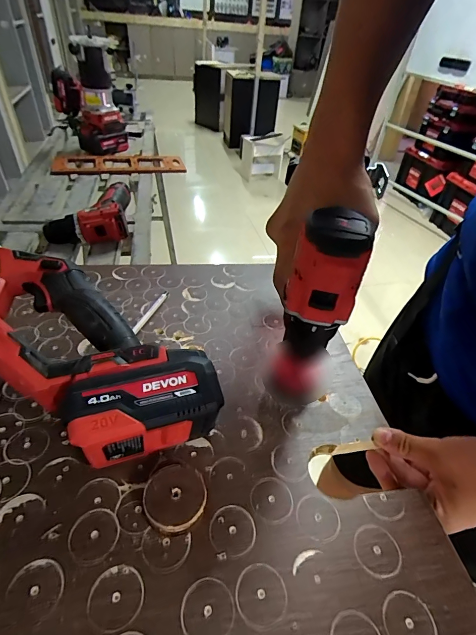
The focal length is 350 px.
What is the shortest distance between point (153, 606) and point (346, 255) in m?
0.267

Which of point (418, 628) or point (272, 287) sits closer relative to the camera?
point (418, 628)

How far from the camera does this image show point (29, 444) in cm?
30.6

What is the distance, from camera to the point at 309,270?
0.255 meters

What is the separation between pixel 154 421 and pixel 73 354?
0.183m

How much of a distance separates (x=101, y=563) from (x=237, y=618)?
100 mm

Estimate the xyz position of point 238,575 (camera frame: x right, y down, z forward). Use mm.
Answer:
(0, 182, 247)

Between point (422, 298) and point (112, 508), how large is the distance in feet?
1.285

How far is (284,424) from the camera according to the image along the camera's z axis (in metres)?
0.345

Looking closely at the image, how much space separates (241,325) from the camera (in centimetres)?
45.3

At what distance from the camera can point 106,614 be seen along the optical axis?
0.743ft

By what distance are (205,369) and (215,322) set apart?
16.8 cm

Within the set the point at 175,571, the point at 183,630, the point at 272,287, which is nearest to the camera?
the point at 183,630

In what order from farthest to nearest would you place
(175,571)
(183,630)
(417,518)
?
1. (417,518)
2. (175,571)
3. (183,630)

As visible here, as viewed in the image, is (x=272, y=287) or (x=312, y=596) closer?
(x=312, y=596)

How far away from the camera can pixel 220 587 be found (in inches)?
9.51

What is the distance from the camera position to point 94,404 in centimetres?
25.3

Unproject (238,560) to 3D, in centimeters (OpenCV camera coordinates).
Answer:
(0.0, 17.6, 25.4)

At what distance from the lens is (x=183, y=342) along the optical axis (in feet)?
1.375

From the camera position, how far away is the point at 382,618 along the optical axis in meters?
0.236

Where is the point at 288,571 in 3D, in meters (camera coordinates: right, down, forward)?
(0.036, 0.183, 0.253)

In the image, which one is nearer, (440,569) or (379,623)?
(379,623)

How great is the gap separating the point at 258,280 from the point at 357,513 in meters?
0.331
